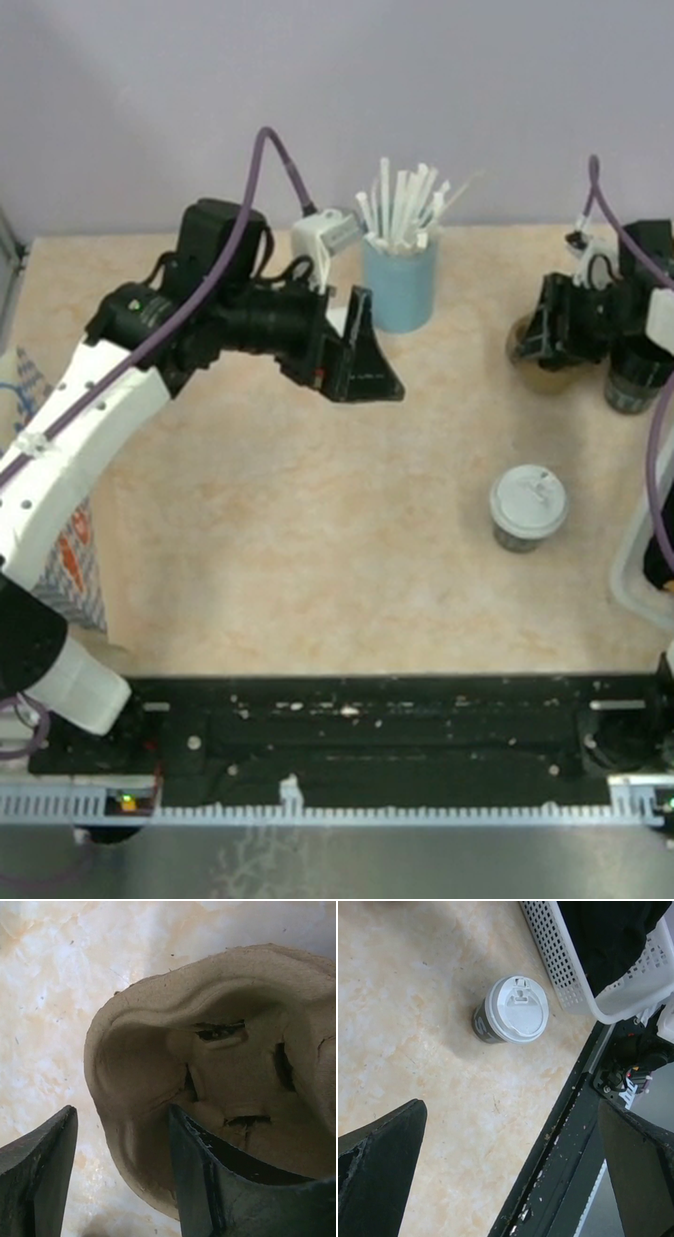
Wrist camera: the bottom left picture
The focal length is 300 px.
Distance from the fingertips to the brown moulded-pulp cup carrier @ (267, 1041): 2.9in.
